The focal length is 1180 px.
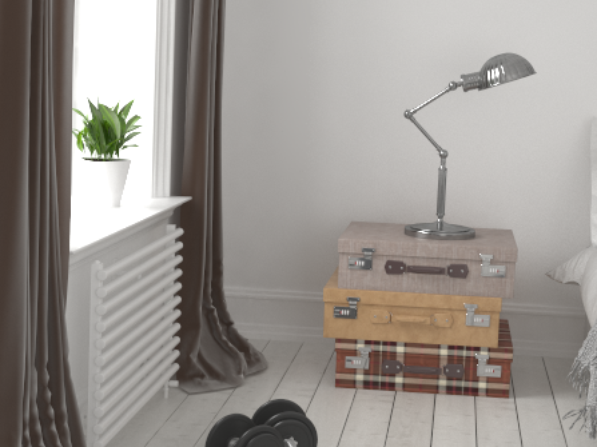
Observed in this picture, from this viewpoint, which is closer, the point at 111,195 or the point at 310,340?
the point at 111,195

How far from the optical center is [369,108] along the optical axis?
16.2ft

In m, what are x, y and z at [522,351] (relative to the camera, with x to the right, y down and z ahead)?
(0.94, 0.54, 4.95)

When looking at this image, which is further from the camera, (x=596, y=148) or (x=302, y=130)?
(x=302, y=130)

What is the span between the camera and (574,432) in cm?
390

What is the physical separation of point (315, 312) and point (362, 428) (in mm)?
1218

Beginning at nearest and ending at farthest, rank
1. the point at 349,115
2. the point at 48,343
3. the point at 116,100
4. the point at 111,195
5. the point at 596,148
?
the point at 48,343 → the point at 111,195 → the point at 116,100 → the point at 596,148 → the point at 349,115

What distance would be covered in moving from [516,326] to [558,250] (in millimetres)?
367

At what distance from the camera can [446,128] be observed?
4.90m

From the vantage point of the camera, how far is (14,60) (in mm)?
2615

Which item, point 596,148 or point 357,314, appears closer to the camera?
point 357,314

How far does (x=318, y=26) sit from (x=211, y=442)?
2.14m

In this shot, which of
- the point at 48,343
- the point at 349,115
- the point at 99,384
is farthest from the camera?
the point at 349,115

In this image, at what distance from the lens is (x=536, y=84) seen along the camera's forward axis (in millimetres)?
4825

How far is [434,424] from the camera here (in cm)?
395

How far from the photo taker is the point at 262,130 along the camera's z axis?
16.4 ft

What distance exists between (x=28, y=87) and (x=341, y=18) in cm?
245

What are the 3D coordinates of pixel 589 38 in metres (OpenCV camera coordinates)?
(1.19, -0.76, 4.77)

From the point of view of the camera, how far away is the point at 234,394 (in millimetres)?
4252

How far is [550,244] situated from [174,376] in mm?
1645

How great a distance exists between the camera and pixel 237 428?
342cm

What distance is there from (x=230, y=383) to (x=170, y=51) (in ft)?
3.99

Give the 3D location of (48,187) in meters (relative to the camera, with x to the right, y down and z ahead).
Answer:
(-0.59, -0.09, 2.84)
